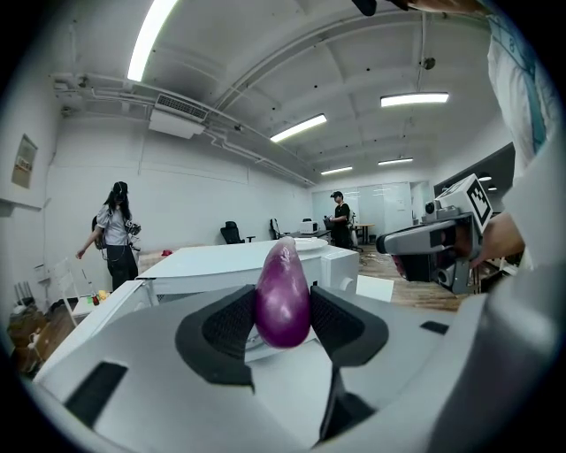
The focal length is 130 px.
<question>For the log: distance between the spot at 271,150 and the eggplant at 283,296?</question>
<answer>The distance from the spot at 271,150 to the eggplant at 283,296 is 477.7 centimeters.</answer>
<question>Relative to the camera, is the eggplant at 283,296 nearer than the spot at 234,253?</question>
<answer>Yes</answer>
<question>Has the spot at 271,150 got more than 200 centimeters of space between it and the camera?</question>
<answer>Yes</answer>
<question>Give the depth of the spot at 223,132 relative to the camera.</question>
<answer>The distance from the camera to the spot at 223,132 is 239.6 centimeters.</answer>
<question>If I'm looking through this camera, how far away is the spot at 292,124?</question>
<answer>The camera is separated from the spot at 292,124 by 319.0 centimeters.</answer>
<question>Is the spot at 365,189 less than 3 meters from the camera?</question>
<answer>No</answer>
